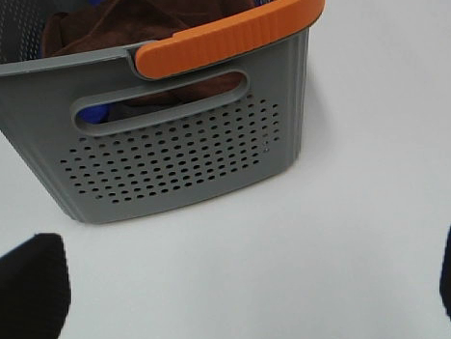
[request] The towel seen at (153,18) — how much sideways and how much up or down to line up (mm)?
[reply] Left 99 mm / up 10 mm
[request] What's the depth of the grey basket seen at (186,158) in this frame (mm)?
[reply] Around 377 mm
[request] Is the grey basket seen at (186,158) on the gripper's right or left side?
[reply] Left
[request] distance from camera to the towel seen at (153,18) (mm)?
[reply] Around 506 mm
